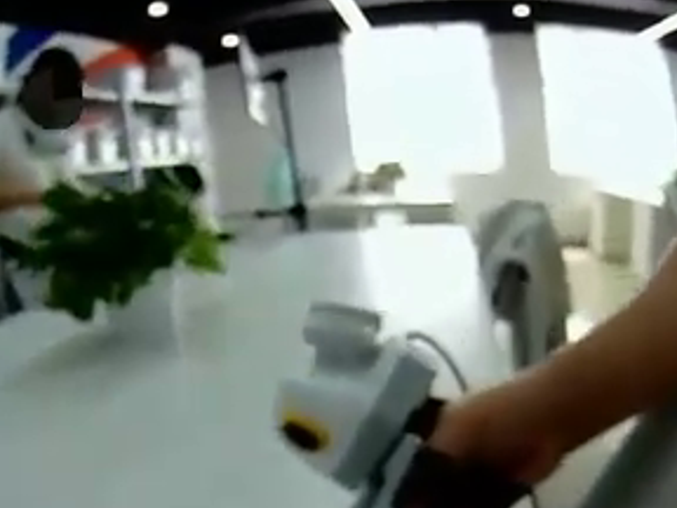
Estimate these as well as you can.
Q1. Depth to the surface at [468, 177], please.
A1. 499.8 cm

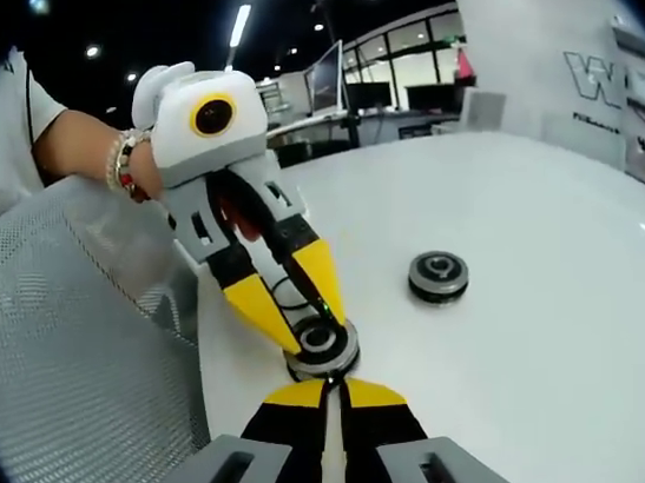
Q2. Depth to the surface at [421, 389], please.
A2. 10.2 cm

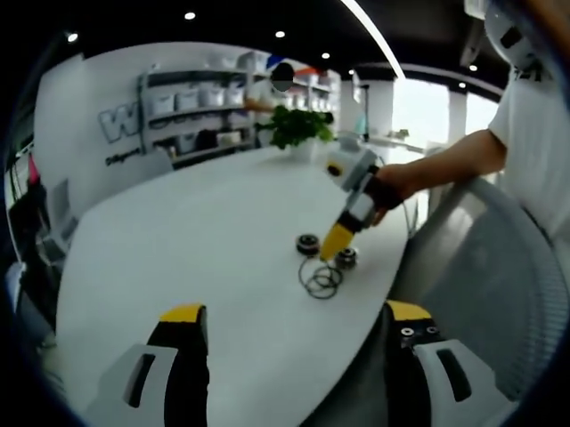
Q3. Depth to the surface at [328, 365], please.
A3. 15.4 cm

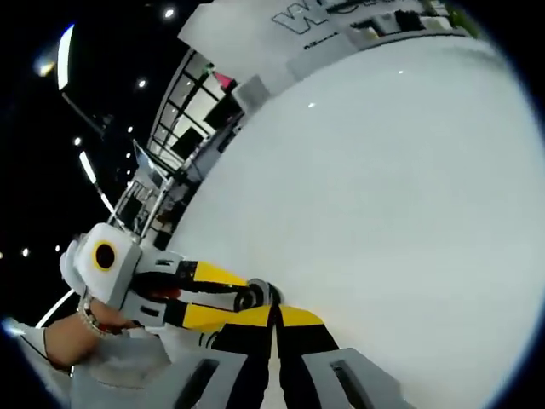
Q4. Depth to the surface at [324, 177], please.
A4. 18.7 cm

